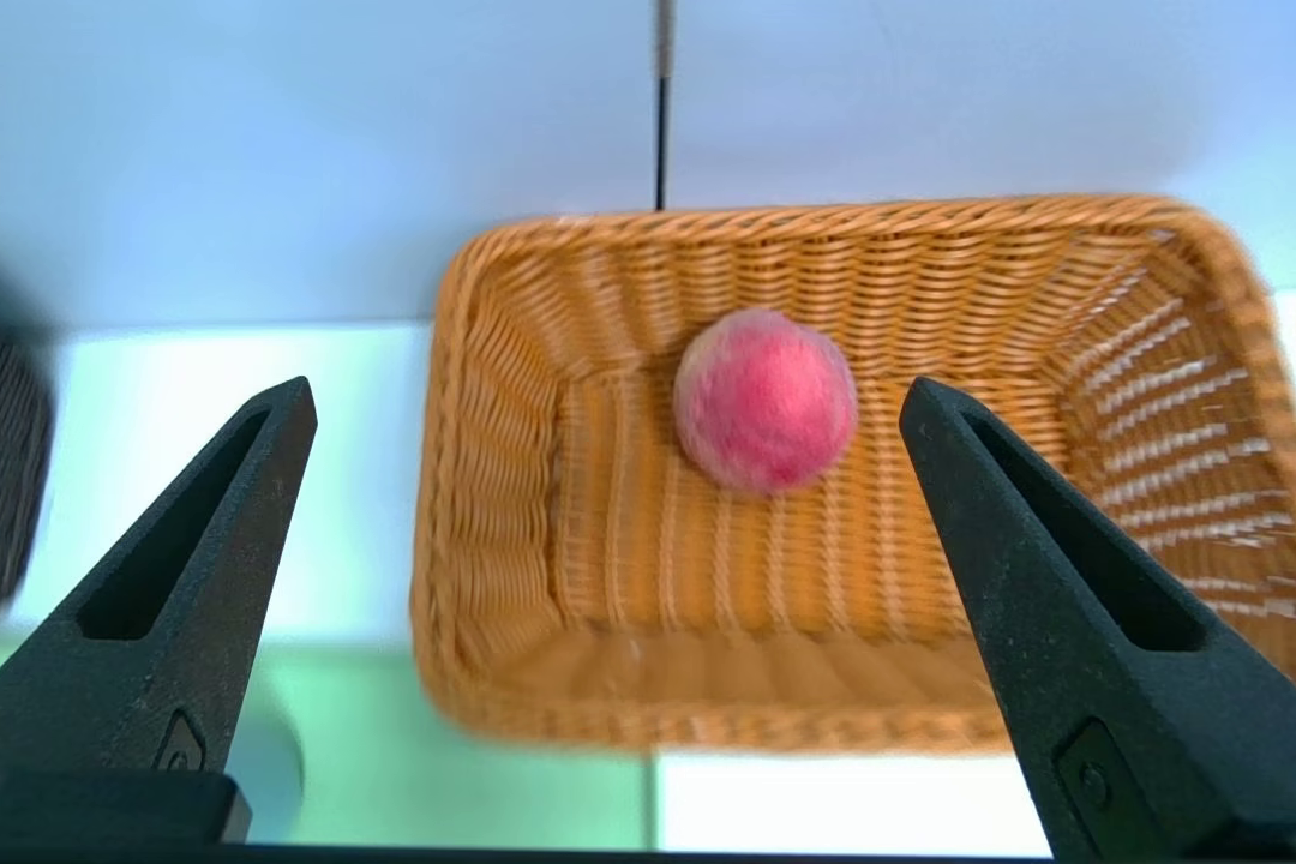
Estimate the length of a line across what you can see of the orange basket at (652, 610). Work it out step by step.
True size ≈ 19.9 cm
Endpoints: (855, 206), (855, 750)
Apparent size = 750 - 206 = 544 px
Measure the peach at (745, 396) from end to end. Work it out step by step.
True size ≈ 7.0 cm
Endpoints: (681, 365), (847, 445)
Apparent size = √((847 - 681)² + (445 - 365)²) = 184 px
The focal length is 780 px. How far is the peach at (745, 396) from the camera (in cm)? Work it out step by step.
Depth = focal length · true size / apparent size = 780 · 7.0 / 184 = 29.7 cm
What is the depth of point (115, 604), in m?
0.080
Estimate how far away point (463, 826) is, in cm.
32.8
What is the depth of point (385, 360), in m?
0.408
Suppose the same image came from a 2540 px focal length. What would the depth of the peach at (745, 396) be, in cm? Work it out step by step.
Depth = focal length · true size / apparent size = 2540 · 7.0 / 184 = 96.6 cm
